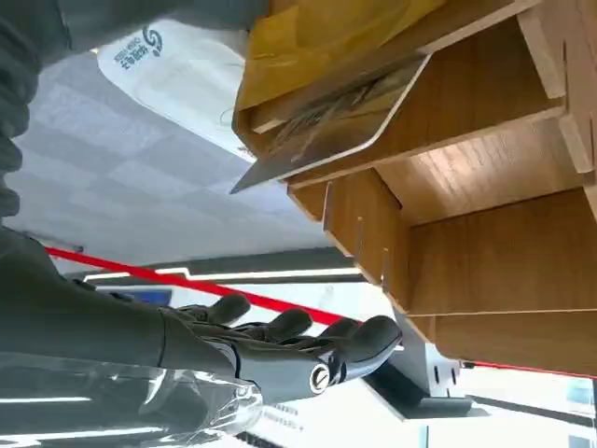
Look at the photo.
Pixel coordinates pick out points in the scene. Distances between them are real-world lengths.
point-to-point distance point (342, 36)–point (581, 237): 12.6cm
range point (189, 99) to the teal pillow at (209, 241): Not found
